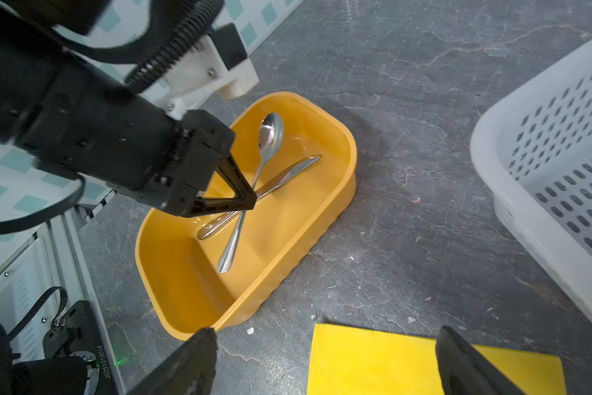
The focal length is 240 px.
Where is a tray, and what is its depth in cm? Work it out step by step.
Location: (345, 131)
Edges: (155, 311), (337, 120)
Size in the image = √((337 − 155)² + (311 − 120)²) = 264 px
Actual size ≈ 24.5 cm
Distance from the camera = focal length × actual size ÷ size in the image = 240 × 24.5 ÷ 264 = 22.3 cm
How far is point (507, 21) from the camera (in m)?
0.308
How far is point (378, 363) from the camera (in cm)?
21.6
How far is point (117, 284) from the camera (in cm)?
33.8
